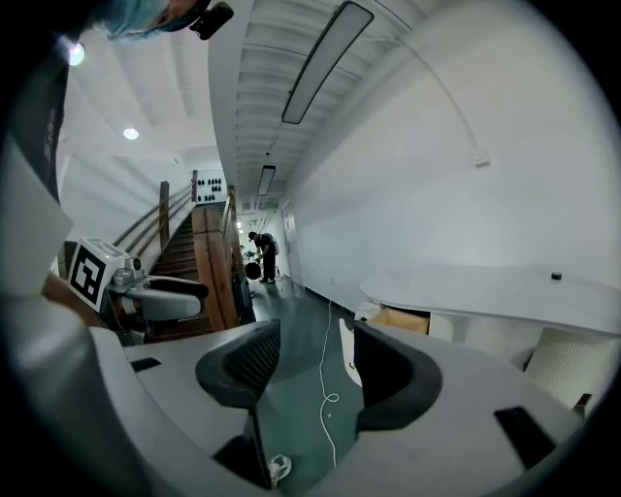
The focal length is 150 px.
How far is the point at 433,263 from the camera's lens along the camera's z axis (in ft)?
2.63

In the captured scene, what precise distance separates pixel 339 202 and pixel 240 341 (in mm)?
1722

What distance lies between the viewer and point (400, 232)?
1.02 metres

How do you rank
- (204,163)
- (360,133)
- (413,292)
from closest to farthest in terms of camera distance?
(413,292)
(360,133)
(204,163)

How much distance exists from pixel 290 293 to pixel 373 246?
216.7 cm

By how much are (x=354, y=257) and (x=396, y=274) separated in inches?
30.68

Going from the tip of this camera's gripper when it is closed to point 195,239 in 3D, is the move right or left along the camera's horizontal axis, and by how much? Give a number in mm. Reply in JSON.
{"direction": "left", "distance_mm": 665}

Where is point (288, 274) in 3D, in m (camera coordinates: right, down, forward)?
(-0.693, 0.729, 4.160)

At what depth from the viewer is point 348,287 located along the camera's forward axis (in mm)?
1695

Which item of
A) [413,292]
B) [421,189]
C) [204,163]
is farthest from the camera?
[204,163]

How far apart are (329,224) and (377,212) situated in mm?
799

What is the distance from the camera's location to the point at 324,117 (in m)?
1.54

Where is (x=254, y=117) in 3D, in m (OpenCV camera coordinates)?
(-0.702, -1.592, 1.353)

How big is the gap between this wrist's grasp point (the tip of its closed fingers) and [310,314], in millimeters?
2013

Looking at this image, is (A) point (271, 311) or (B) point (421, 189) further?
(A) point (271, 311)

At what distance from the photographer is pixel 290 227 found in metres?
3.38

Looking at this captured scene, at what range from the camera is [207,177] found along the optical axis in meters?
5.20

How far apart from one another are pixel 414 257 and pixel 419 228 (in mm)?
212

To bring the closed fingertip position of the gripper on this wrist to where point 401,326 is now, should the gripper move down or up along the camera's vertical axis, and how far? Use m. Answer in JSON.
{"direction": "down", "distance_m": 0.314}

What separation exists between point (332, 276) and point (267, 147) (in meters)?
2.21

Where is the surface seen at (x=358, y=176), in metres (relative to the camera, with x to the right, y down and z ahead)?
(0.448, -0.713, 1.309)

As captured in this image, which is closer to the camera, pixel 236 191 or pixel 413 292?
pixel 413 292

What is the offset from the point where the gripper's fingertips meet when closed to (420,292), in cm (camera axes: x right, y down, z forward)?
(43.2, 11.9, 38.1)

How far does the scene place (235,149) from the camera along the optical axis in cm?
163.3

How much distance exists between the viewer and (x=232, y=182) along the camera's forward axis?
96.97 inches

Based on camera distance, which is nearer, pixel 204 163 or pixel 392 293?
pixel 392 293

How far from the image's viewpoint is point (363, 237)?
138.8 cm
